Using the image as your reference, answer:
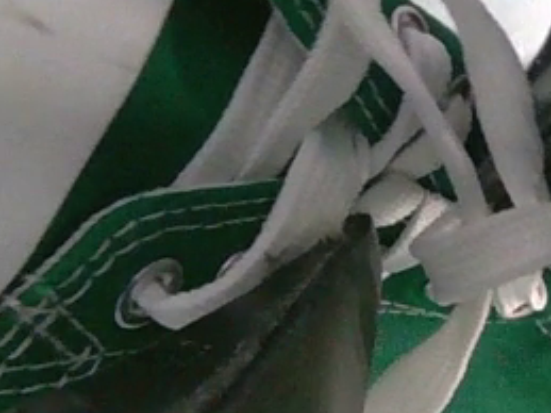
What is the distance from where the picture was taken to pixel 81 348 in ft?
0.38

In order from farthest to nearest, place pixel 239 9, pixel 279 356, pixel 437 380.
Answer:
pixel 437 380
pixel 239 9
pixel 279 356

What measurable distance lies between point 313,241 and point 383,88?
23 millimetres

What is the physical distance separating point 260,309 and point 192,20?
0.114 feet

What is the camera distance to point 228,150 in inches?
4.71

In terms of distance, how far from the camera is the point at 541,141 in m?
0.13

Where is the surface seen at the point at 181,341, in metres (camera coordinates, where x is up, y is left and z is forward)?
(-0.013, 0.008, 0.096)

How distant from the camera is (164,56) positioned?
10.9 cm

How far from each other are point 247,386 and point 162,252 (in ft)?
0.12

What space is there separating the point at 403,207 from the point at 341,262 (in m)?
0.02

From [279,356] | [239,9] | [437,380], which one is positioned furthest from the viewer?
[437,380]

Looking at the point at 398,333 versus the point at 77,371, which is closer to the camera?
the point at 77,371

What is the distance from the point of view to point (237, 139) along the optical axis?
0.12 m

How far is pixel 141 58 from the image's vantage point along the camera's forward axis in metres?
0.11

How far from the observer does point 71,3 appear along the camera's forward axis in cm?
10.0

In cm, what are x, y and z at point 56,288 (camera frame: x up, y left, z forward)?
(-0.8, 2.2, 10.9)

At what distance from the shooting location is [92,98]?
0.341 ft

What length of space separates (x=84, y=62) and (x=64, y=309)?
2.8cm

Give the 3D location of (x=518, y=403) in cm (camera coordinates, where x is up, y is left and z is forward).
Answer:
(-4.4, -5.4, 20.2)

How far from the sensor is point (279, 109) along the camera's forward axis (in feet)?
0.40

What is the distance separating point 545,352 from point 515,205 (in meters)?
0.08

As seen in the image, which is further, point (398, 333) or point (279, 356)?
point (398, 333)
